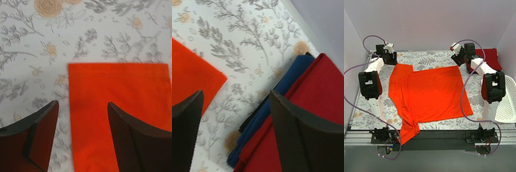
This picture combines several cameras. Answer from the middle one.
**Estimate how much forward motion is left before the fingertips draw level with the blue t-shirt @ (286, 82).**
Estimated 76 millimeters.

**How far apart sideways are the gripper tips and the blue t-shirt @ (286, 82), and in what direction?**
Just about 79 millimeters right.

